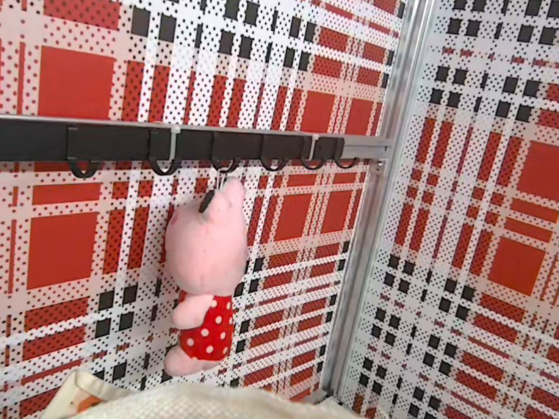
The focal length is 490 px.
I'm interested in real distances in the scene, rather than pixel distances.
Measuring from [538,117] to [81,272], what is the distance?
667 mm

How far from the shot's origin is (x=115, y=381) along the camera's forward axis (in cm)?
59.8

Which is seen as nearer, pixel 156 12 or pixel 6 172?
pixel 6 172

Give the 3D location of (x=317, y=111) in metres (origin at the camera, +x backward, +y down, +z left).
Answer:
(-0.730, -0.130, -0.055)

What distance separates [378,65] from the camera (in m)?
0.816

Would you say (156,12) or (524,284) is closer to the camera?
(156,12)

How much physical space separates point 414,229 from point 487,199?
132 mm

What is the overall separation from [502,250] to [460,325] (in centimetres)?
14.1

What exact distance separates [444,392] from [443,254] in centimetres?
23.4

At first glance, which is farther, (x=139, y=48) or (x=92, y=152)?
(x=139, y=48)

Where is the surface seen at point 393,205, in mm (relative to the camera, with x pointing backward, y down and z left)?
(-907, -4, -208)

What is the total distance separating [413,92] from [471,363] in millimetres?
444

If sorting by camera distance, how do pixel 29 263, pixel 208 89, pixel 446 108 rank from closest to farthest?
pixel 29 263
pixel 208 89
pixel 446 108

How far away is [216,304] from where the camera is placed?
21.20 inches

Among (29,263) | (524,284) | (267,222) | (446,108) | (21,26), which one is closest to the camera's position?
(21,26)

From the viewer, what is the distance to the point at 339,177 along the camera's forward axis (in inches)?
32.65

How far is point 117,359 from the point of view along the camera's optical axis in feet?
1.932

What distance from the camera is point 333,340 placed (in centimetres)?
97.9

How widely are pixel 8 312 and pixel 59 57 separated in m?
0.225

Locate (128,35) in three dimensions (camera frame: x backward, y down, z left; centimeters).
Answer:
(-46.5, -14.7, 13.8)

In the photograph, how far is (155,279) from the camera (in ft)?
1.949

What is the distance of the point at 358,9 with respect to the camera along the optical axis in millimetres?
731

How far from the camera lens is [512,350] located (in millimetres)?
790
